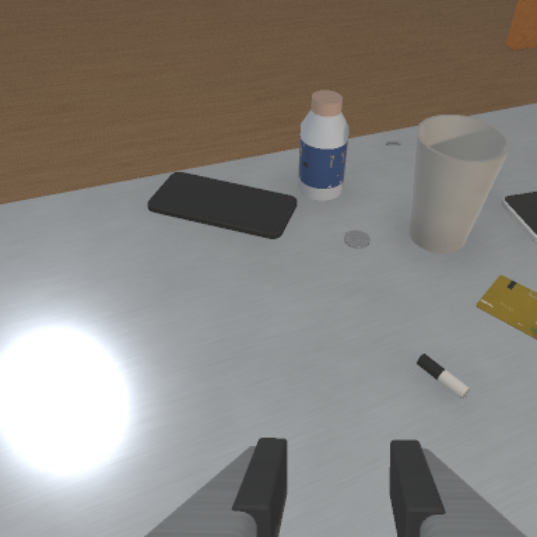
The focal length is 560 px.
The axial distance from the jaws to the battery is 300 mm.
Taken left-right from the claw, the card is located 171 mm right.
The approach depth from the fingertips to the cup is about 364 mm.
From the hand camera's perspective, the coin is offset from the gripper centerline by 43 mm up.
